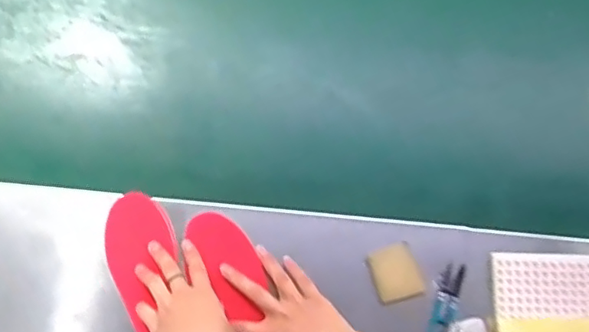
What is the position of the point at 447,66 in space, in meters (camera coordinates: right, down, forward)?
(0.192, -0.127, 0.820)

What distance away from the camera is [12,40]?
0.726m

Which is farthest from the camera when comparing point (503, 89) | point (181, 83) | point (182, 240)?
point (503, 89)

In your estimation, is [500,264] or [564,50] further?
[564,50]

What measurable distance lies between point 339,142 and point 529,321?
29.0 cm

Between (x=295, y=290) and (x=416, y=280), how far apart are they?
14.2cm

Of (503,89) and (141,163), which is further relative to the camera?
(503,89)

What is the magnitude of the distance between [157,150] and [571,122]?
532 mm

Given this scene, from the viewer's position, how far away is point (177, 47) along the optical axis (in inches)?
29.54

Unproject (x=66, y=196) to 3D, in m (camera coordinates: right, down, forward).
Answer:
(-0.267, 0.036, 0.674)

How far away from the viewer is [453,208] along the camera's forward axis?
77.3cm

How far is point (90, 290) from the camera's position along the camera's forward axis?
0.678 metres

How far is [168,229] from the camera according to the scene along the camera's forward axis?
2.209 ft

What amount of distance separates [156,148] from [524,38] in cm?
50.2

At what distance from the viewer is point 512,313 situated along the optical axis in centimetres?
70.0

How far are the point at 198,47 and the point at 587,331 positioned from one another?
1.791ft

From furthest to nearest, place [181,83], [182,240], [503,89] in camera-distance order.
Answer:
1. [503,89]
2. [181,83]
3. [182,240]

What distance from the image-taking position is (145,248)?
2.166 ft

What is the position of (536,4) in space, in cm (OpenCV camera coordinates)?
(31.3, -21.1, 86.2)

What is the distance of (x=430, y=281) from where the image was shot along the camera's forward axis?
2.317 feet

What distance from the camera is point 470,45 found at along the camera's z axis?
82.6 cm

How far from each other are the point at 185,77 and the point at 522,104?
1.435 ft

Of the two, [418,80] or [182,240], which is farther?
[418,80]
